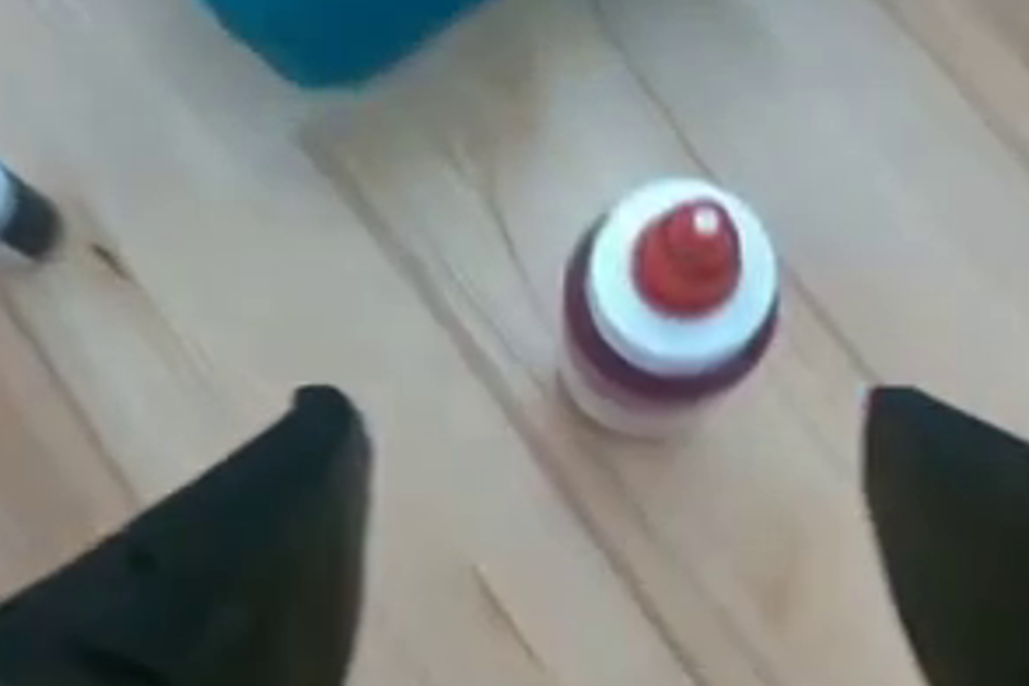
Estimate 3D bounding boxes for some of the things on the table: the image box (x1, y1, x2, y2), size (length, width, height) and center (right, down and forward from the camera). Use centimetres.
1. white bottle with red cap: [560, 178, 780, 438], [3.3, 3.0, 10.0], [2.5, 0.0, 20.9] cm

